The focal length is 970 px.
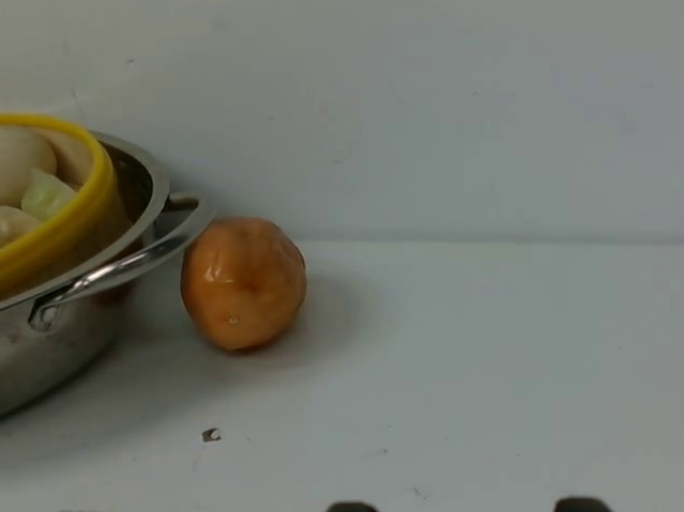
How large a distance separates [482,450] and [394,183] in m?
0.240

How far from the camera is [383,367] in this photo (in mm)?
481

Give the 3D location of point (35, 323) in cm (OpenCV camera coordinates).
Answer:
(-13.2, 3.0, 43.6)

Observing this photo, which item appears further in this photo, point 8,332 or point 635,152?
point 635,152

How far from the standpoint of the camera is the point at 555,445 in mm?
408

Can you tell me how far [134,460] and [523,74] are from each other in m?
0.303

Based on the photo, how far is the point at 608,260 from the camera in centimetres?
56.9

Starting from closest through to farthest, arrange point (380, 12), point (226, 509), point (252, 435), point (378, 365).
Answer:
1. point (226, 509)
2. point (252, 435)
3. point (378, 365)
4. point (380, 12)

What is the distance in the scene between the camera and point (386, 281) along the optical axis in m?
0.570

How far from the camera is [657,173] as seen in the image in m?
0.568

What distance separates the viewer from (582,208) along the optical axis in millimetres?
590

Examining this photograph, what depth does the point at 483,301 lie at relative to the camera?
536mm

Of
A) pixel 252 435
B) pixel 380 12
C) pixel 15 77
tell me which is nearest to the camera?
pixel 252 435

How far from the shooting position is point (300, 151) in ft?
2.008

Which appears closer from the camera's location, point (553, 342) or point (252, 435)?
point (252, 435)

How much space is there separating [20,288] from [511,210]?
0.295 metres

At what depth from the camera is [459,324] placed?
514mm

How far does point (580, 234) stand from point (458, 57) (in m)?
0.134

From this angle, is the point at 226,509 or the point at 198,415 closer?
the point at 226,509

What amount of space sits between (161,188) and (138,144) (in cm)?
7.3

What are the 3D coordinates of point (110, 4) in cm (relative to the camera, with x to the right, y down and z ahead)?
(-13.2, -14.4, 58.9)

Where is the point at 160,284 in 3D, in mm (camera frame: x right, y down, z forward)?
(-105, 17, 578)

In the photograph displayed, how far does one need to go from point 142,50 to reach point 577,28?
0.255 metres
